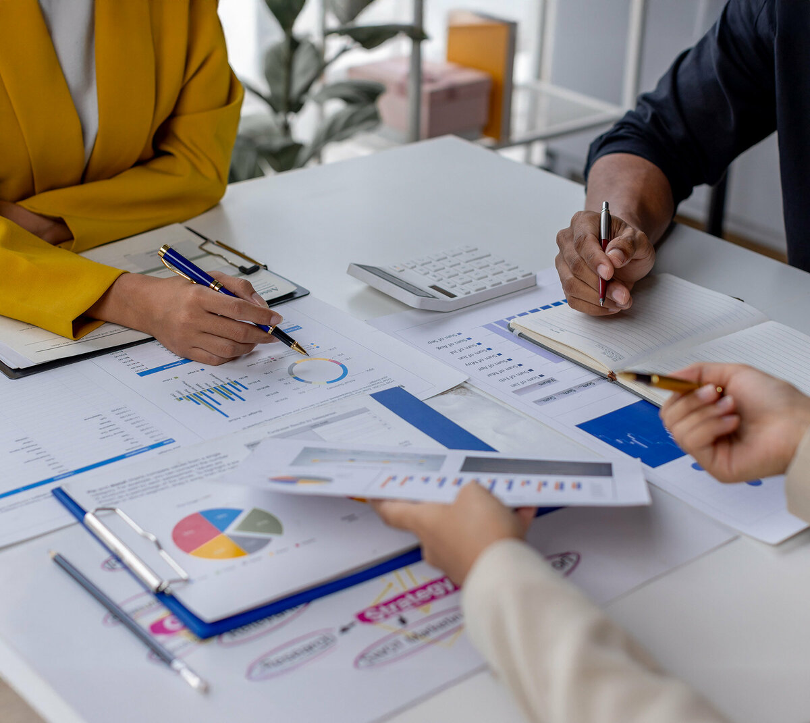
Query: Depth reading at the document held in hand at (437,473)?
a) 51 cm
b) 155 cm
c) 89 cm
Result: c
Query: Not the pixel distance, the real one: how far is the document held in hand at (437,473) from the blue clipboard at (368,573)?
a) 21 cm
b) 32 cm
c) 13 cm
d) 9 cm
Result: d
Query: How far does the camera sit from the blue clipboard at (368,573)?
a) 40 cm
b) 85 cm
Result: b
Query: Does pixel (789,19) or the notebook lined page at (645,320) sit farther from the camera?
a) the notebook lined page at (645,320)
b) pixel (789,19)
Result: b
